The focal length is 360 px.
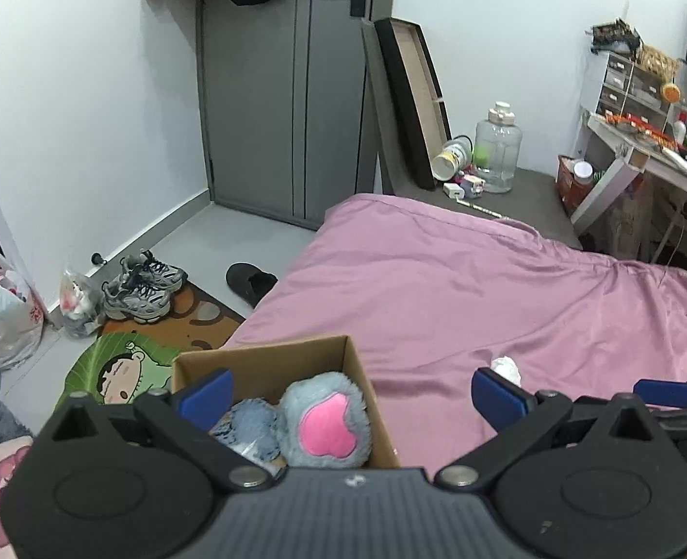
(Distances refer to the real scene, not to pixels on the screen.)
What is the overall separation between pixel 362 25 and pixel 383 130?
234mm

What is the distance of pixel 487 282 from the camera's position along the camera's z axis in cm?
50.2

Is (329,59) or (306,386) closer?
(306,386)

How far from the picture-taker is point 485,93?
3.100 feet

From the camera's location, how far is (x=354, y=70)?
1.046m

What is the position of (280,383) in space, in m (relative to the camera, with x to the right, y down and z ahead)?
(-0.059, 0.097, 0.327)

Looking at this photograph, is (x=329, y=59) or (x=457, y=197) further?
(x=329, y=59)

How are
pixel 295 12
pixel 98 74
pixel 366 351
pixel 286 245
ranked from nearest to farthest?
1. pixel 366 351
2. pixel 98 74
3. pixel 295 12
4. pixel 286 245

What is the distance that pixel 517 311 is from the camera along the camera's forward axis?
46.1 centimetres

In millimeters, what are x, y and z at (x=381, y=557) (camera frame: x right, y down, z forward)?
(5, 40, 40)

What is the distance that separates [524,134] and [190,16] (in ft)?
4.333

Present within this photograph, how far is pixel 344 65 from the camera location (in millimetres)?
1048

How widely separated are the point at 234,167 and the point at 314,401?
1.427 metres

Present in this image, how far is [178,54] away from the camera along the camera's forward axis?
43.69 inches

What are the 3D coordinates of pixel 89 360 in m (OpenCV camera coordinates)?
(-0.782, 0.244, 0.886)

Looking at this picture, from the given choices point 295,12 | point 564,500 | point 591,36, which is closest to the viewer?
point 564,500

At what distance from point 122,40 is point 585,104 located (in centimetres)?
146.8

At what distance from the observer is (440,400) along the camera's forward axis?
14.37 inches

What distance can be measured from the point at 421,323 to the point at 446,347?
47 millimetres

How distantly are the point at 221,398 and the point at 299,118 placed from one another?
1.279 m

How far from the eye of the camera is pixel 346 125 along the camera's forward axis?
1179 mm

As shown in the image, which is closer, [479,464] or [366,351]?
[479,464]

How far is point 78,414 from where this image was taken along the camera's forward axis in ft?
0.236
